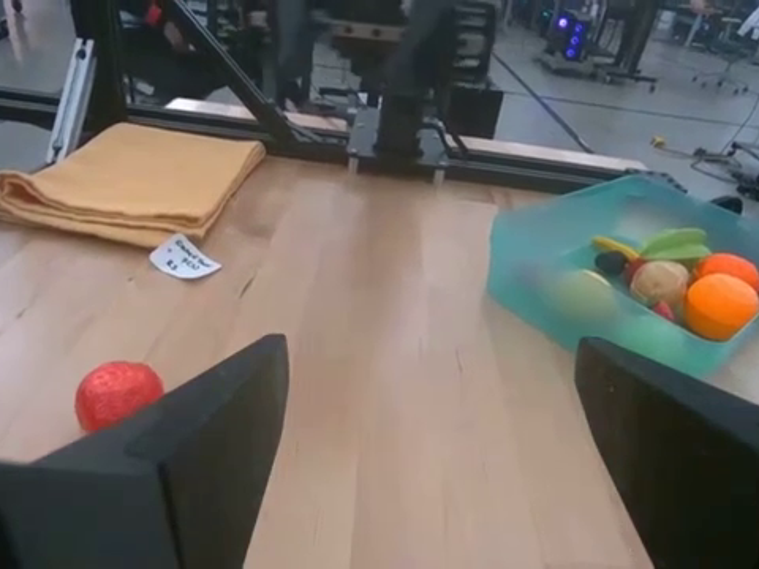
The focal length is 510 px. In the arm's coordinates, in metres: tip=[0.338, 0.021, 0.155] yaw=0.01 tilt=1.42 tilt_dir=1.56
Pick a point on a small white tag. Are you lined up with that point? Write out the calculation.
Small white tag: pixel (181, 261)
Going straight down, the gripper lands: below the image
Gap right in the image: about -0.151 m
Gap up in the image: about 0.284 m
Image right, in the arm's axes = (cos(yaw), sin(yaw)) = (cos(0.01), sin(0.01)) = (1.000, 0.010)
Image up, in the arm's axes = (-sin(yaw), cos(yaw)) = (-0.010, 1.000)
Move = gap right * image right + gap up * image up = -0.151 * (1.000, 0.010) + 0.284 * (-0.010, 1.000) = (-0.154, 0.282) m
Goal = tip + move = (0.338, 0.021) + (-0.154, 0.282) = (0.184, 0.303) m
Length of the move = sqrt((-0.154)^2 + 0.282^2) = 0.321 m
Lined up (within 0.02 m)? 0.321 >= 0.02, so no
